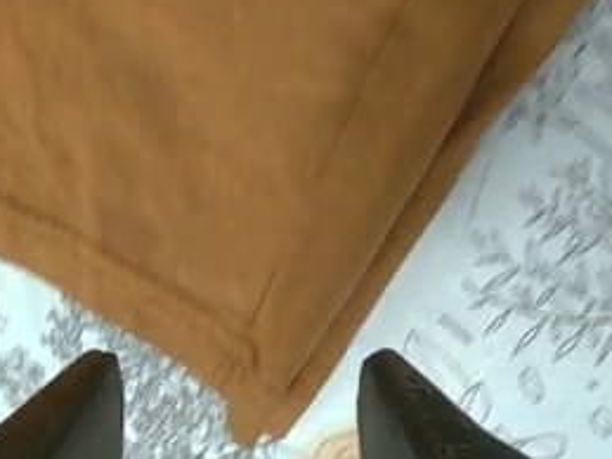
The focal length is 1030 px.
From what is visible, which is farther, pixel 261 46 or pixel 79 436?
pixel 261 46

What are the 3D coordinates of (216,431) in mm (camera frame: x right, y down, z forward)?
(-22, 48, 243)

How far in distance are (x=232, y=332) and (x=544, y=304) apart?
0.223ft

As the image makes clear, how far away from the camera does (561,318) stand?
0.20 metres

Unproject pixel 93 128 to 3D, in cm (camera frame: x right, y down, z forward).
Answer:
(-4.6, -2.2, 22.0)

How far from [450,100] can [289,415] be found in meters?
0.08

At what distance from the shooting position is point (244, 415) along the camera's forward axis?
233 millimetres

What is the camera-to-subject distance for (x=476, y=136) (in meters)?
0.20

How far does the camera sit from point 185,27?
20.5 cm

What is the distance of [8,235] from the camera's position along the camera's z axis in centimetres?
23.3

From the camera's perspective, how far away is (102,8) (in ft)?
0.69

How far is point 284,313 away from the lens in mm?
221

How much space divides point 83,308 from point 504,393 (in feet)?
0.33

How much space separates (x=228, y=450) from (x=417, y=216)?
0.260 feet

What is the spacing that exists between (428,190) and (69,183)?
8.0cm

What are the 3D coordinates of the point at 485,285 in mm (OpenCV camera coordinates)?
(36, 11, 208)

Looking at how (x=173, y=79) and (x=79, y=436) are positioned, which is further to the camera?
(x=173, y=79)

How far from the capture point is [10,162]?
0.23 m

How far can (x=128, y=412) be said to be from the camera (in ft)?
0.82

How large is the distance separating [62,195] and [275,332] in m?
0.06
